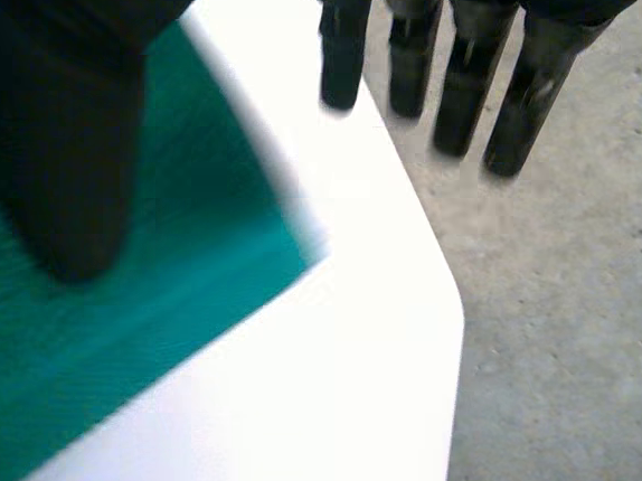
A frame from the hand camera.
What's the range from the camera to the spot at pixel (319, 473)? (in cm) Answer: I'd say 20.6cm.
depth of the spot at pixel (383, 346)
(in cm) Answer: Its depth is about 31.4cm.
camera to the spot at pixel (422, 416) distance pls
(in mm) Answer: It's 339mm away.
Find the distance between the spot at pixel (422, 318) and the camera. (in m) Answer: The camera is 0.410m from the spot at pixel (422, 318).
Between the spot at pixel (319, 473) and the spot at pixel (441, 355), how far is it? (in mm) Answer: Approximately 253mm.
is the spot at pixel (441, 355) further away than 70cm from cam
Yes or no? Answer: No.
